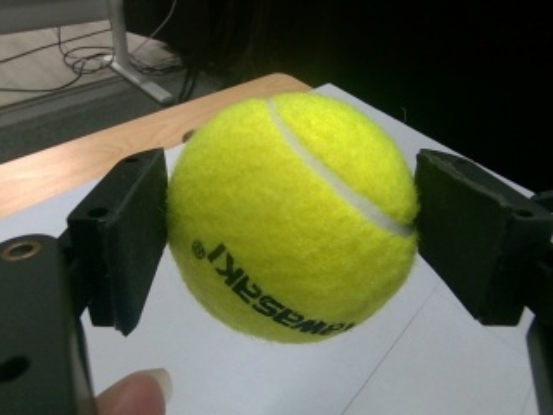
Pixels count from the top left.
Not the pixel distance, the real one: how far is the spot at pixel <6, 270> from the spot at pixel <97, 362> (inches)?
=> 8.2 inches
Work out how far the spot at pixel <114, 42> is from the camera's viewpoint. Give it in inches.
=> 70.1 inches
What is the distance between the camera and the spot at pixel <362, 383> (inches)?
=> 10.5 inches
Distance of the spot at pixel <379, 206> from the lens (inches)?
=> 3.5 inches
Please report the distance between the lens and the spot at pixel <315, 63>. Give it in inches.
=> 57.6 inches
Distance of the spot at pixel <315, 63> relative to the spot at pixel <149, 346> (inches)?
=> 55.0 inches
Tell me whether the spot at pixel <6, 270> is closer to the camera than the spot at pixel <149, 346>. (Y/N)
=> Y
